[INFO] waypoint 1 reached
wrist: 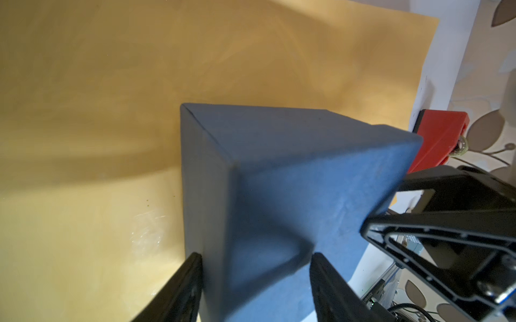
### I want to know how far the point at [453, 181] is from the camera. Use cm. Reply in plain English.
It's roughly 15.4 cm from the lens.

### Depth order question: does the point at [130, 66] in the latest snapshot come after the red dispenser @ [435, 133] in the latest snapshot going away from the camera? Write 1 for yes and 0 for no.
0

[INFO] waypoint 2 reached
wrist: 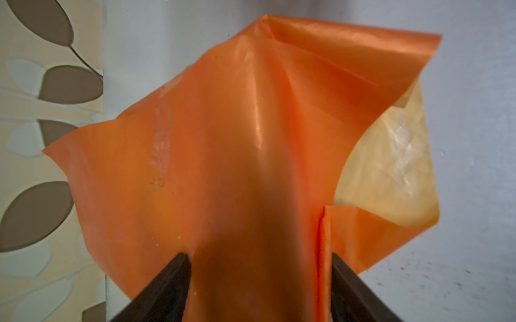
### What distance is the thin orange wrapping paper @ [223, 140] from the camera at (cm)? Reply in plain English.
Approximately 8.0 cm.

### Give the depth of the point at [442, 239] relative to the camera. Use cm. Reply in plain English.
It's roughly 9.7 cm from the lens.

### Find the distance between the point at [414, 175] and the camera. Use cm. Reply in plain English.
Looks like 10.2 cm.

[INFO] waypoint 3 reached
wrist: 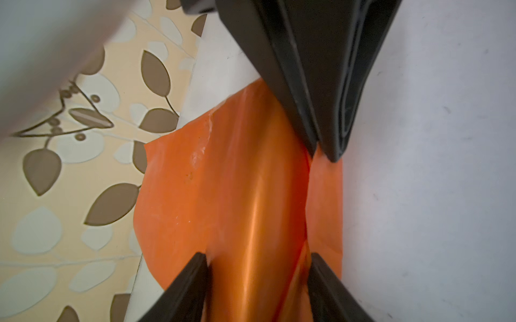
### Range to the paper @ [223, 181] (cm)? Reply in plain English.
The camera is 10.9 cm from the paper @ [223, 181].

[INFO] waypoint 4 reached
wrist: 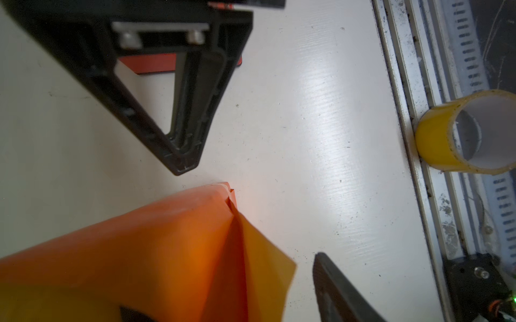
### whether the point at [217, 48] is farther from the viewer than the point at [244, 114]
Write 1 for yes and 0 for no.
0

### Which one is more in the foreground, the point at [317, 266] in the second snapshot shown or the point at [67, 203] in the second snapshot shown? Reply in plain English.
Going with the point at [317, 266] in the second snapshot shown.

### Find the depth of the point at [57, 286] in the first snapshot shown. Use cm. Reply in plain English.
Looks like 11.0 cm.

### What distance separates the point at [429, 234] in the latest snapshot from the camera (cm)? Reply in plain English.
I'd say 25.5 cm.

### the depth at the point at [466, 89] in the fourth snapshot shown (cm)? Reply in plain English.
It's 25.6 cm away.

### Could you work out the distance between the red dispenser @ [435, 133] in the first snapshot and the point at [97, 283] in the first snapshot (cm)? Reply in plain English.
approx 52.8 cm

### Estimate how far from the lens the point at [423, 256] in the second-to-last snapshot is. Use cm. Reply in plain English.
It's roughly 9.1 cm from the lens.

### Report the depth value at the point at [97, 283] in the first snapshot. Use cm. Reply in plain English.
Roughly 12.2 cm.

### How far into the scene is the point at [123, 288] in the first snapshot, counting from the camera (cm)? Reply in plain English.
Roughly 13.2 cm from the viewpoint.

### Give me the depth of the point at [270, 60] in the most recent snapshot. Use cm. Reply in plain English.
Estimated at 25.9 cm.

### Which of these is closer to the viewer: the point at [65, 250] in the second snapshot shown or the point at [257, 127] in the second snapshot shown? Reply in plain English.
I'd say the point at [257, 127] in the second snapshot shown.

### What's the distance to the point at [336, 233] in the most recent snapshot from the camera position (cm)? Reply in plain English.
25.7 cm from the camera.

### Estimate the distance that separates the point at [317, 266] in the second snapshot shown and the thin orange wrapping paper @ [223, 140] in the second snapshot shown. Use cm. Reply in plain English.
They're about 6.7 cm apart.

